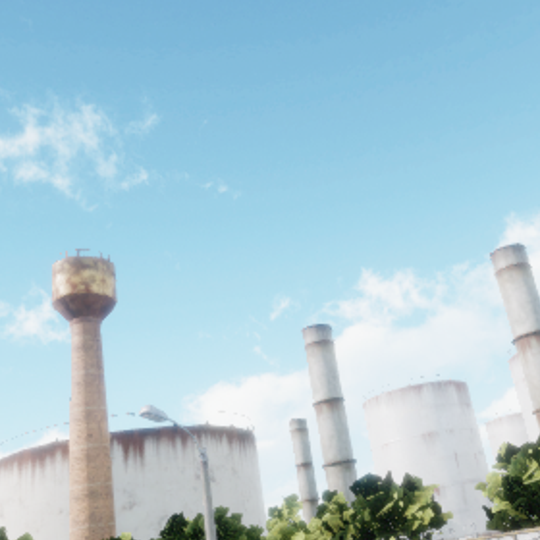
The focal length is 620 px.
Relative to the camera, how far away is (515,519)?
41.2m

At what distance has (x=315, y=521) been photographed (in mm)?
49655

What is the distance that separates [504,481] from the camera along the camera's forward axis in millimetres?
42168

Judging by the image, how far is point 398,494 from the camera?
4577 cm

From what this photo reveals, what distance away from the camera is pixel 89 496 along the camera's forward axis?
2688 inches

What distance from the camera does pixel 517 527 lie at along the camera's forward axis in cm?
4162

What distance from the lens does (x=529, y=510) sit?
4049cm

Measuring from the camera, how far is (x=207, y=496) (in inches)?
800

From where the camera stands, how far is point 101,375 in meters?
75.6
